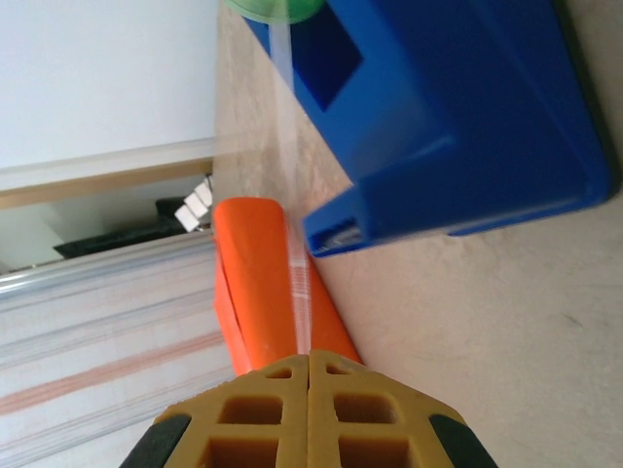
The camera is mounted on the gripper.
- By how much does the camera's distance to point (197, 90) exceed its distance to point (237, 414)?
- 0.519m
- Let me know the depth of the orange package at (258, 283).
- 0.282m
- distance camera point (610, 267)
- 0.102m
